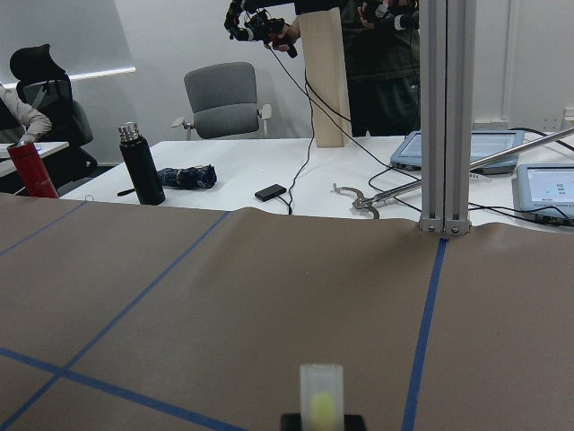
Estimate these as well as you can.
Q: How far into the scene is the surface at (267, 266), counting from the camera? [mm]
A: Roughly 626 mm.
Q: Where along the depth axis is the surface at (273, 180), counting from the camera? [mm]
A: Roughly 1163 mm.
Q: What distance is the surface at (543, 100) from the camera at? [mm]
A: Roughly 2116 mm.
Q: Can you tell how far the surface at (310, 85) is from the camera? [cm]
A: Roughly 124.5 cm.
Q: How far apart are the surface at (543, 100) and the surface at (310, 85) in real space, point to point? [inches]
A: Roughly 60.2 in.
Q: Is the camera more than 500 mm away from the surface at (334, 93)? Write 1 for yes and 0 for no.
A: 1
